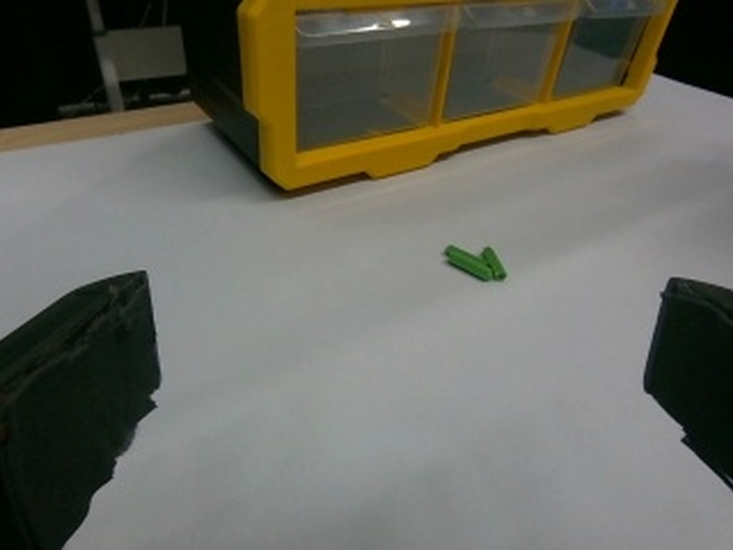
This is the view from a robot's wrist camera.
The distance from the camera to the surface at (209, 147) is 365 millimetres.
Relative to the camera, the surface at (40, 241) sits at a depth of 262 millimetres.
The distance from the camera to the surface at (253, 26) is 244 millimetres.
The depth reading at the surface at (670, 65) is 792 millimetres.
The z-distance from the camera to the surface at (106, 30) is 1378 millimetres.
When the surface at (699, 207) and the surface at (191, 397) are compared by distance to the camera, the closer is the surface at (191, 397).
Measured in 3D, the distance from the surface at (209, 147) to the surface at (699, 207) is 357 millimetres.
